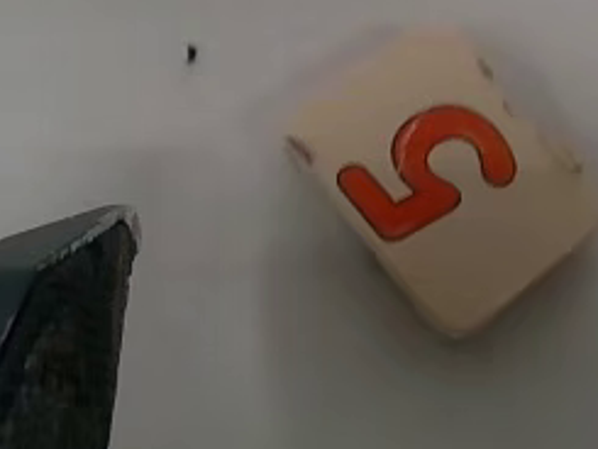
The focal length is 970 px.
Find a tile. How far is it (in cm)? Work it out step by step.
Position in the image: (469, 206)
Opposite edges: (359, 66), (534, 279)
Apparent size = √((534 - 359)² + (279 - 66)²) = 276 px
Real size ≈ 3.6 cm
Depth = focal length × real size / apparent size = 970 × 3.6 / 276 = 12.7 cm
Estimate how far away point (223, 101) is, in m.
0.132
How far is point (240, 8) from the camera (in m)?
0.138
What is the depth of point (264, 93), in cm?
13.3
